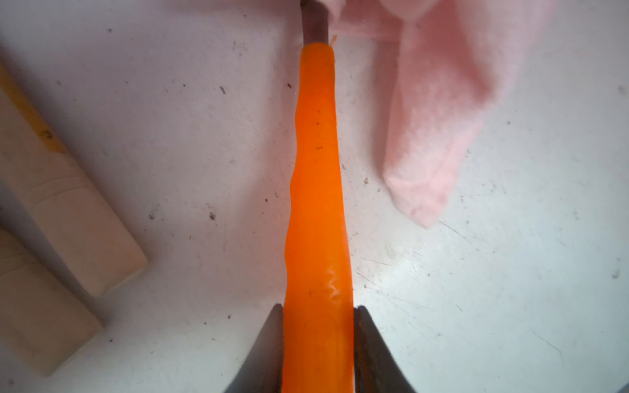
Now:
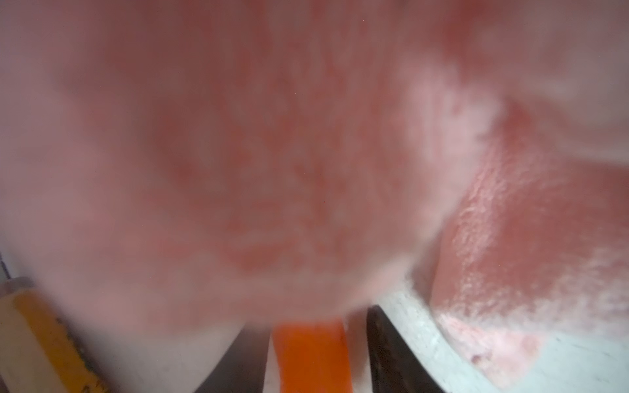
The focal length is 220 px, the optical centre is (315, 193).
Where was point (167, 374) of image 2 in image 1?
[134, 147]
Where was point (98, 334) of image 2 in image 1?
[57, 101]
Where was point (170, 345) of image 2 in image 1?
[139, 120]
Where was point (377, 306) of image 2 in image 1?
on the gripper
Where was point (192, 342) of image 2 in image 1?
[162, 120]
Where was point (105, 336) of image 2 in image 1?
[65, 105]
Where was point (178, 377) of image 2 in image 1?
[145, 150]
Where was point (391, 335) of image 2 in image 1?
on the gripper
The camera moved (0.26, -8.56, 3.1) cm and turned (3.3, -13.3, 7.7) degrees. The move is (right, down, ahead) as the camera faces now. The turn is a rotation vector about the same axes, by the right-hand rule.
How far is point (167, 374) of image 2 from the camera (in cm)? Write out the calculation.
Match in image 1: (134, 147)
Lens distortion: small, but non-square pixels can throw off triangulation
Estimated depth ≈ 10.5 cm
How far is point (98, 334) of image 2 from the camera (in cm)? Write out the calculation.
Match in image 1: (57, 101)
Lens distortion: small, but non-square pixels can throw off triangulation
Estimated depth ≈ 10.9 cm
